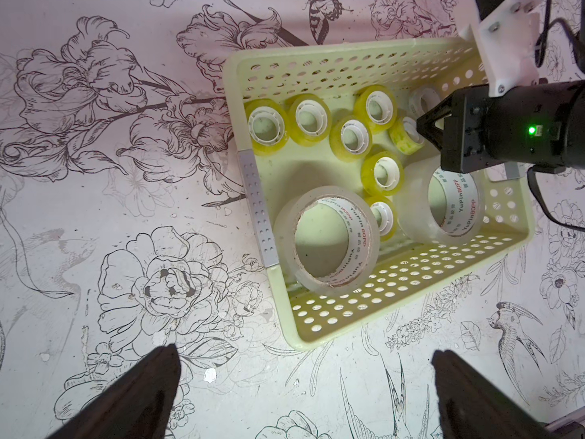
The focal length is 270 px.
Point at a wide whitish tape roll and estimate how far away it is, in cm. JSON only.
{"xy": [439, 204], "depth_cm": 33.7}
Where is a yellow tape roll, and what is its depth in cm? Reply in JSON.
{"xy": [268, 131], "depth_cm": 27.2}
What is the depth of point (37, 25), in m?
0.216
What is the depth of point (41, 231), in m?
0.211
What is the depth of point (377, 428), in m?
0.307
